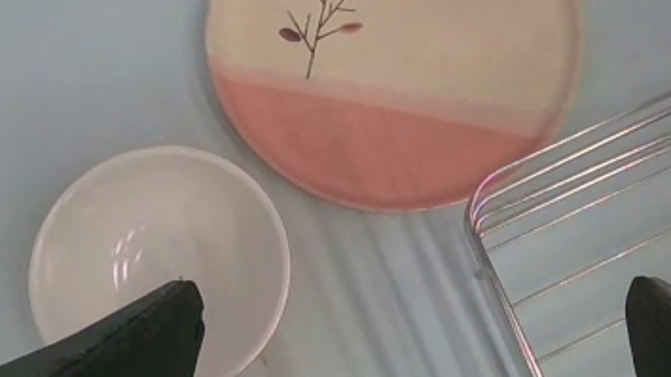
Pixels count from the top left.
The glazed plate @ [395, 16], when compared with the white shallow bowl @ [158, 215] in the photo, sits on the right.
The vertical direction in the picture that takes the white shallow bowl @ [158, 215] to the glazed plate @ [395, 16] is up.
